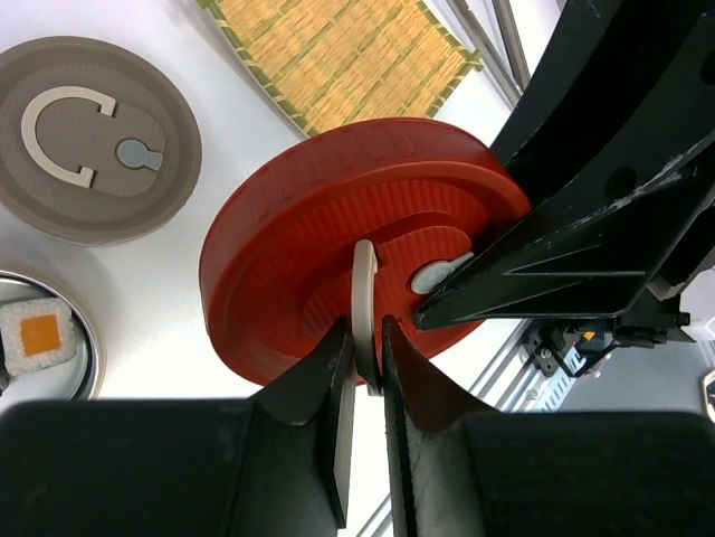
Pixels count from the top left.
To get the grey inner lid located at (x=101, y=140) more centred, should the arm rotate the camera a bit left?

yes

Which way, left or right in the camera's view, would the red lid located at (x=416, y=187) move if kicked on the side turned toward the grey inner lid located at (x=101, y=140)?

right

